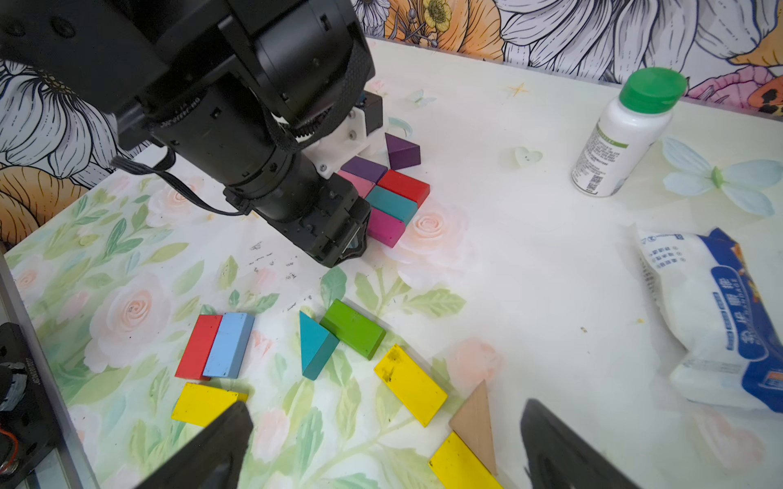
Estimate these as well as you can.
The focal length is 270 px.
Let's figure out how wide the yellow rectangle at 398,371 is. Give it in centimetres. about 2.9 centimetres
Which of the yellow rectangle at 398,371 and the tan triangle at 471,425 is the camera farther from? the yellow rectangle
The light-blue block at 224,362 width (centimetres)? about 3.2 centimetres
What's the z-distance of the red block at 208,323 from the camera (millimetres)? about 287 millimetres
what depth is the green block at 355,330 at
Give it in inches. about 10.3 inches
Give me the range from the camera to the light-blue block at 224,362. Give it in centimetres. about 26.5 centimetres
